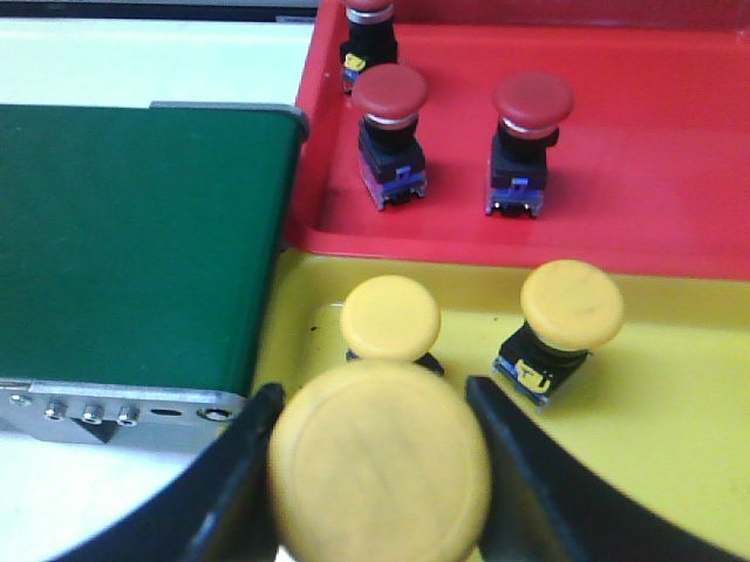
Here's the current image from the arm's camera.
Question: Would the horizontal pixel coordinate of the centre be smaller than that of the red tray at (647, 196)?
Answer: yes

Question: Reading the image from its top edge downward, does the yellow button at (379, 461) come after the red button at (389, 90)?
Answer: yes

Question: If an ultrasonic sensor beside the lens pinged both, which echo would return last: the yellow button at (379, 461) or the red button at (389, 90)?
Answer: the red button

